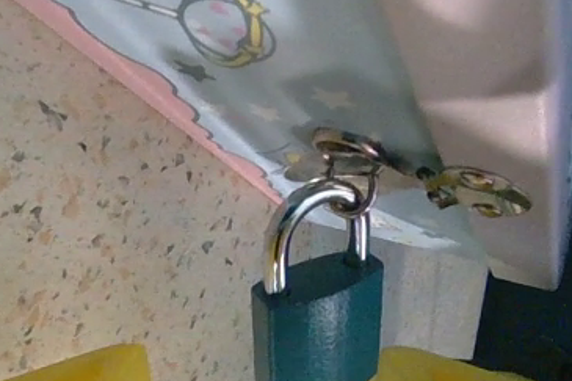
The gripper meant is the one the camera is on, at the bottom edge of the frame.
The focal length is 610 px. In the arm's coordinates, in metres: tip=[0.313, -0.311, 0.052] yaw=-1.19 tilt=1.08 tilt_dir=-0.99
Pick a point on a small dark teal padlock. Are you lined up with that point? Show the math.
Small dark teal padlock: pixel (317, 326)
Where the gripper would land if lowered straight down: (71, 308)
Gap right in the picture: about 0.015 m
Gap up in the picture: about 0.002 m
Picture right, in the arm's axes = (cos(yaw), sin(yaw)) = (cos(-1.19), sin(-1.19)) = (0.372, -0.928)
Picture up, in the arm's axes = (-sin(yaw), cos(yaw)) = (0.928, 0.372)
Move = gap right * picture right + gap up * picture up = 0.015 * (0.372, -0.928) + 0.002 * (0.928, 0.372) = (0.007, -0.013) m
New position = tip + move = (0.313, -0.311) + (0.007, -0.013) = (0.320, -0.324) m
Length of the move = sqrt(0.007^2 + (-0.013)^2) = 0.015 m
Lined up (within 0.02 m)? 0.015 < 0.02, so yes
